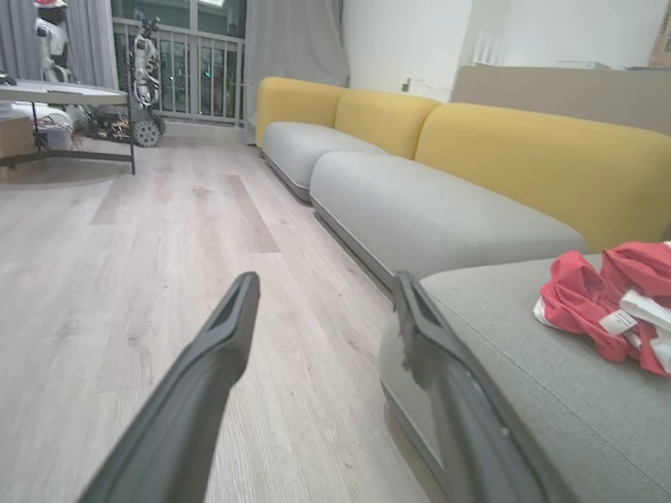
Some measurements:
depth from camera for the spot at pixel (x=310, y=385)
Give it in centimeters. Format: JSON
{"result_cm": 81}
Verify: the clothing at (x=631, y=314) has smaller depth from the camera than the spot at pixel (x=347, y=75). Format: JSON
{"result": true}
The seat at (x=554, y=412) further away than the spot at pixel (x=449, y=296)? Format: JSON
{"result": false}
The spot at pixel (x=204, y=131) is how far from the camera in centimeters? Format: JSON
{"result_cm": 353}
